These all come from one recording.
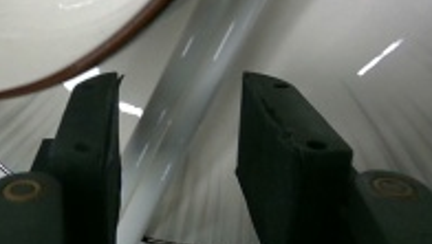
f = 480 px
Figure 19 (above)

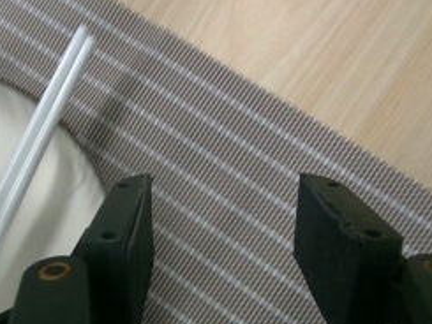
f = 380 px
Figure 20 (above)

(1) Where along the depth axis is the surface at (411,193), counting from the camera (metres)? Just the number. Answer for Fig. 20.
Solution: 0.157
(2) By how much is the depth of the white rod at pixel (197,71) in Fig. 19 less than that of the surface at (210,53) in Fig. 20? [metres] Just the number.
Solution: 0.053
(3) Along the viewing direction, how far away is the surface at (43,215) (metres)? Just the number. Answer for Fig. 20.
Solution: 0.164
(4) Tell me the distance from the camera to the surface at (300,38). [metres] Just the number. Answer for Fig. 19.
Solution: 0.130
